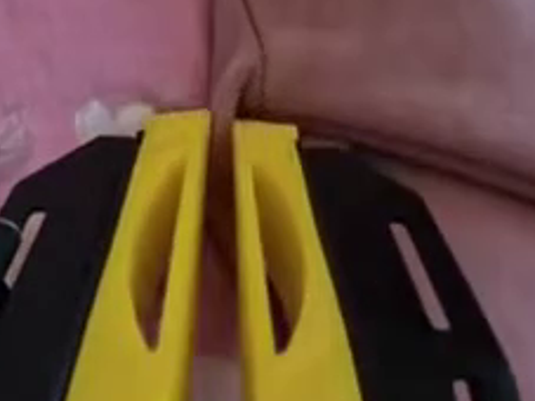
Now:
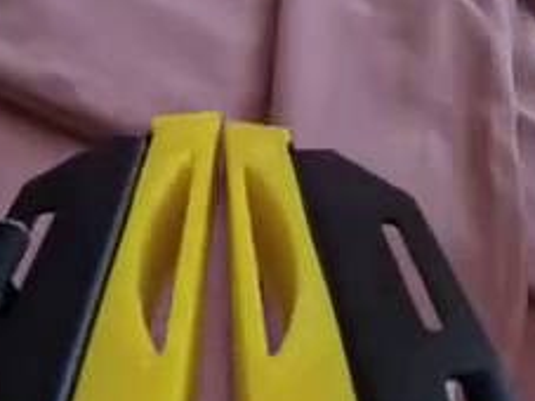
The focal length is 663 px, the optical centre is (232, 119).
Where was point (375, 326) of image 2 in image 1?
on the gripper
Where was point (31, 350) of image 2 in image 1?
on the gripper
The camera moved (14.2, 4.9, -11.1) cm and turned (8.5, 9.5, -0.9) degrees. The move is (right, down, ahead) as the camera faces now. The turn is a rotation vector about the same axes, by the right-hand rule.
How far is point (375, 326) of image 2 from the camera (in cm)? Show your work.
Match in image 1: it moves with the camera, so can't triangulate
Estimated depth ≈ 8.1 cm
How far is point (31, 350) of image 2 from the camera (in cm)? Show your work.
Match in image 1: it moves with the camera, so can't triangulate
Estimated depth ≈ 7.6 cm
